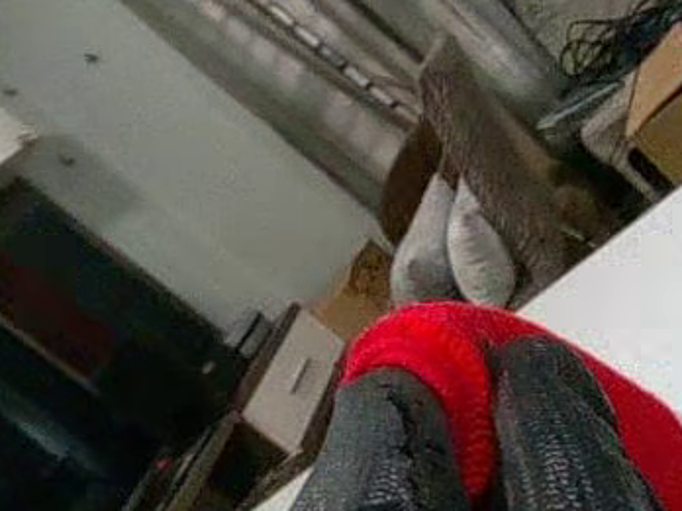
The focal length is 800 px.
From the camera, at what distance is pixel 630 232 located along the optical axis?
67.3cm

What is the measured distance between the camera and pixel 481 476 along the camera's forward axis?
75 millimetres

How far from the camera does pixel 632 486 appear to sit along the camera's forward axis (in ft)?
0.208

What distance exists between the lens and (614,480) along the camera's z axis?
6.4cm

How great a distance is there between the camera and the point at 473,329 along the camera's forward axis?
89mm

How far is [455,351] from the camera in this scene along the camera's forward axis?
0.084m

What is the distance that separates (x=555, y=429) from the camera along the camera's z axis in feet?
0.230
